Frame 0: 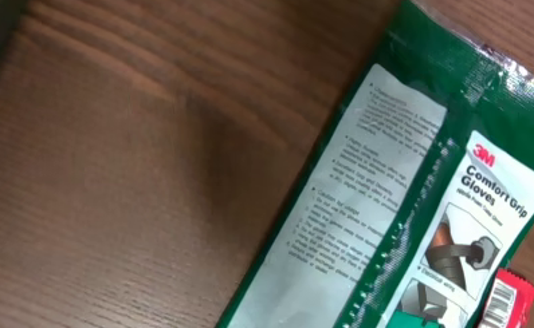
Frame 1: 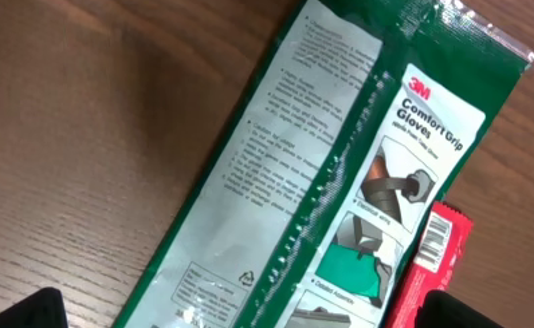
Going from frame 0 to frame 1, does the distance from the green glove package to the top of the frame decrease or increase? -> decrease
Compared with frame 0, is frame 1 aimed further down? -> yes
